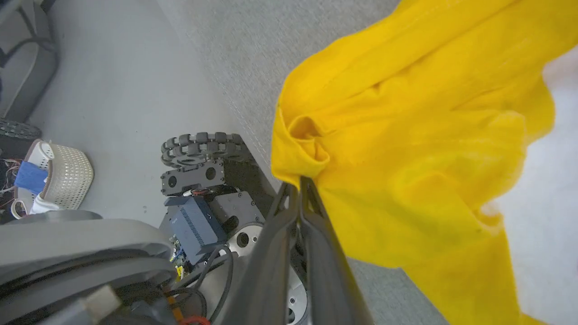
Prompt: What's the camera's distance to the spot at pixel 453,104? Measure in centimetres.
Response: Maybe 12.1 centimetres.

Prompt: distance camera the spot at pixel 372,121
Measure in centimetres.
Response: The depth is 12.6 centimetres.

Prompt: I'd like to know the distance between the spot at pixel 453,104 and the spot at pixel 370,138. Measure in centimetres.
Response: Just about 4.8 centimetres.

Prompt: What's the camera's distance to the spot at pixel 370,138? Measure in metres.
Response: About 0.126 metres from the camera.

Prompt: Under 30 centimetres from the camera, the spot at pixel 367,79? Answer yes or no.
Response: yes

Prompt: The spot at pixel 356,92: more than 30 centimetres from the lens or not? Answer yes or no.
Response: no

